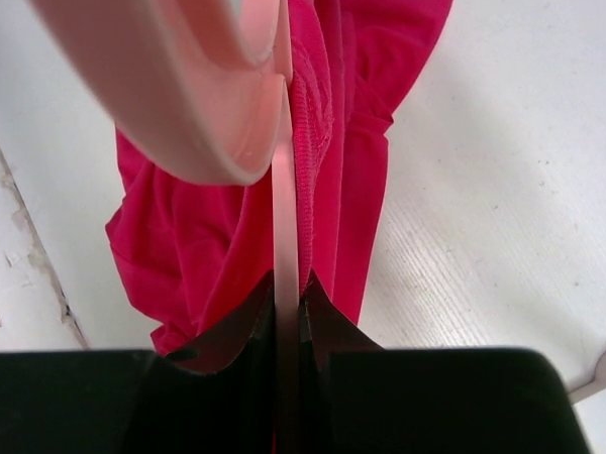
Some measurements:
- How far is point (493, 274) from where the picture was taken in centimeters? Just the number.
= 32.0
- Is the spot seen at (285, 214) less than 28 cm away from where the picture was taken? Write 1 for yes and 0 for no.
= 1
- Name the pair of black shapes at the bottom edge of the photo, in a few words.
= the gripper's fingers
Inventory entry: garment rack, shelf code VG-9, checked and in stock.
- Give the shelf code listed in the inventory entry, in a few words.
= VG-9
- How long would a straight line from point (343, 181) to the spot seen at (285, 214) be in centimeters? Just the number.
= 21.0
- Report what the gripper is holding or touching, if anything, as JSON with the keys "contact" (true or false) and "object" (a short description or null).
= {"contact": true, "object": "pale pink plastic hanger"}
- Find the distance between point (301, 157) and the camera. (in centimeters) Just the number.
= 12.4
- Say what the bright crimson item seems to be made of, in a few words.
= soft fabric
